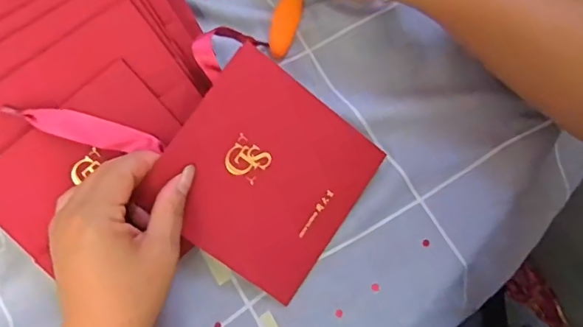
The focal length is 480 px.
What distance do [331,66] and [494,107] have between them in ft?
0.452

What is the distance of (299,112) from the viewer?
35.7 cm

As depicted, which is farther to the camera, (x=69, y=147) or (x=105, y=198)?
(x=69, y=147)

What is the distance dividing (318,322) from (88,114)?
22.5 centimetres

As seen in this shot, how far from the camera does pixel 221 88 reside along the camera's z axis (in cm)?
34.4

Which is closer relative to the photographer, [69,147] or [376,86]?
[69,147]

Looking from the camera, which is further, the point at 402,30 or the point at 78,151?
the point at 402,30

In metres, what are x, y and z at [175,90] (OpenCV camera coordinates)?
(-0.088, -0.055, 0.362)

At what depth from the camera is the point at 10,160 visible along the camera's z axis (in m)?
0.338

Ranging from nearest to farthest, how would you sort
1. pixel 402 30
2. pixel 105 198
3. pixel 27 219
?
pixel 105 198, pixel 27 219, pixel 402 30

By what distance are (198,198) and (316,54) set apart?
165 millimetres

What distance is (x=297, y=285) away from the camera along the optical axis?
1.171 ft

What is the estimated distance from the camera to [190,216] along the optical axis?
0.339 metres

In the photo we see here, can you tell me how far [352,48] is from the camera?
0.412 m

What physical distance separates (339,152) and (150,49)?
161 mm

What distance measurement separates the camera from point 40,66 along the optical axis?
344mm

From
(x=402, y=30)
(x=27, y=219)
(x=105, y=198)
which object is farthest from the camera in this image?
(x=402, y=30)

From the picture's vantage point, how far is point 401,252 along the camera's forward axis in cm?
36.8

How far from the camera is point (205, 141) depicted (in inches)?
13.44

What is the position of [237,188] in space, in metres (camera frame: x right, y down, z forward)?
(-0.039, 0.019, 0.349)

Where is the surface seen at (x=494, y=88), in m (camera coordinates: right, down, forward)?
(0.164, -0.061, 0.388)

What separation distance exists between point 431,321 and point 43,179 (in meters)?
0.304

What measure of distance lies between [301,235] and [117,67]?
0.602ft
